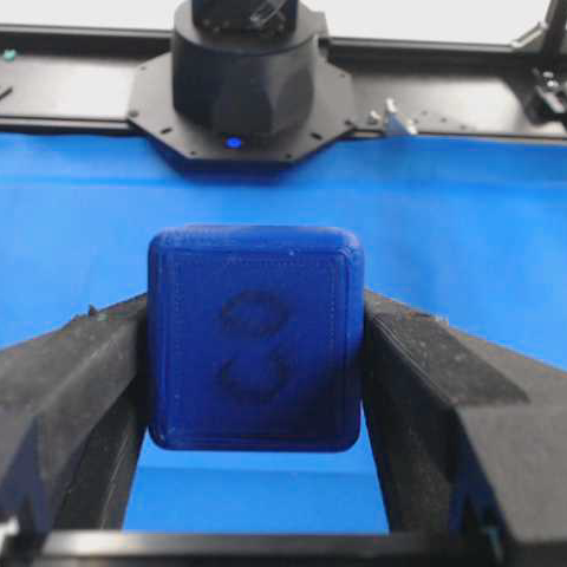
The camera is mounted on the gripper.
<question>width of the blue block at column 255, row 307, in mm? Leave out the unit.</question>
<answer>39</answer>
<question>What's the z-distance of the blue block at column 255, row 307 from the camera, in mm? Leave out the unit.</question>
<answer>135</answer>
